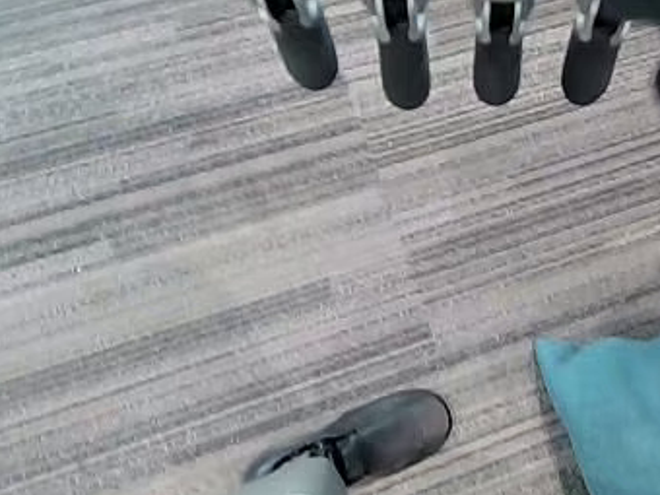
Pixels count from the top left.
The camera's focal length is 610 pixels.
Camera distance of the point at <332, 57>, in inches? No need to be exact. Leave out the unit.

7

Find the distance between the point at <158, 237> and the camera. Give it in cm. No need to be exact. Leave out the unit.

61

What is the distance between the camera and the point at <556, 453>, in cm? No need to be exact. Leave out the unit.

52

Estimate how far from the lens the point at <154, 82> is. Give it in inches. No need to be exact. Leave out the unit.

25

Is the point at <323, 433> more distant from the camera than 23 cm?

yes

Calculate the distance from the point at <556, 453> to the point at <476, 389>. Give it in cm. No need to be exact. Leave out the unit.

9

